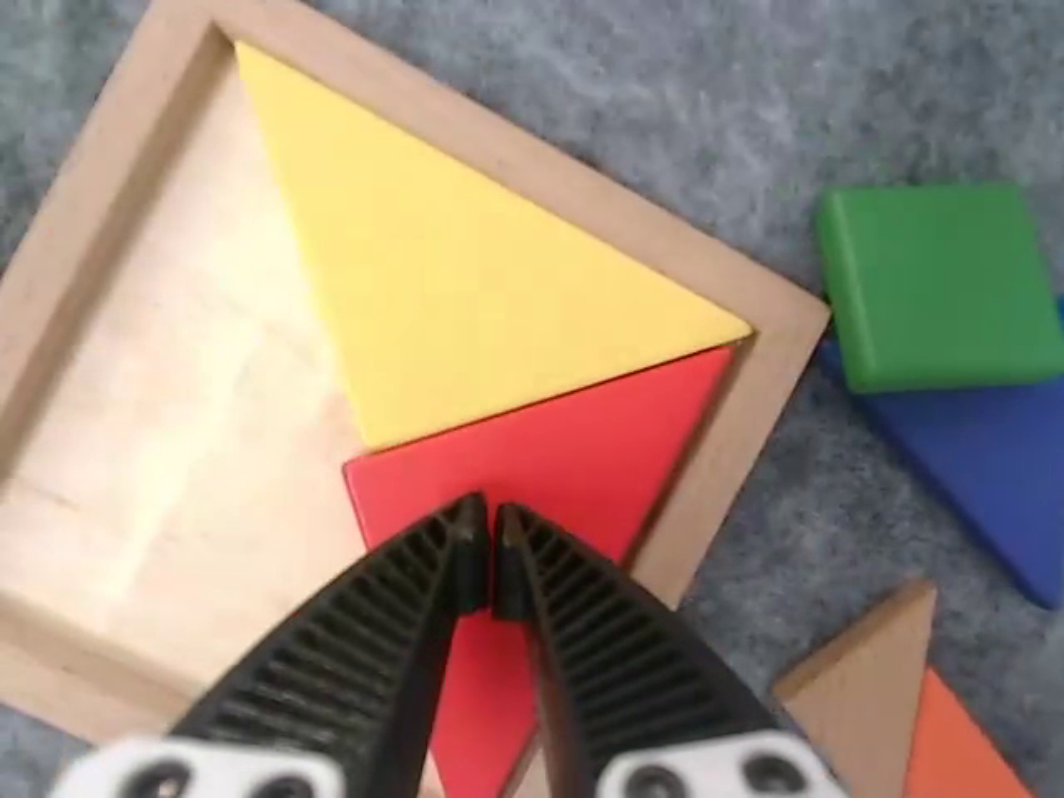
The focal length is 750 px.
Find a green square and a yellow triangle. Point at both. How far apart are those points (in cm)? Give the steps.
Green square: at (936, 278), depth ≈ 12.7 cm
Yellow triangle: at (471, 306), depth ≈ 12.7 cm
Difference in the image plane ≈ 7.8 cm
Depth difference = 12.7 − 12.7 = 0.0 cm
Straight-line distance = √(difference in the image plane² + depth difference²) = √(7.8² + 0.0²) = 7.8 cm
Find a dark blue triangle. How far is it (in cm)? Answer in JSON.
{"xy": [985, 448], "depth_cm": 13.5}
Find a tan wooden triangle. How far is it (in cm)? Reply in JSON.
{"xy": [852, 694], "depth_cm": 13.6}
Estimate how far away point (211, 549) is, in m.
0.13
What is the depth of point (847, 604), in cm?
14.3
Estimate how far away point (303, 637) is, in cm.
9.2
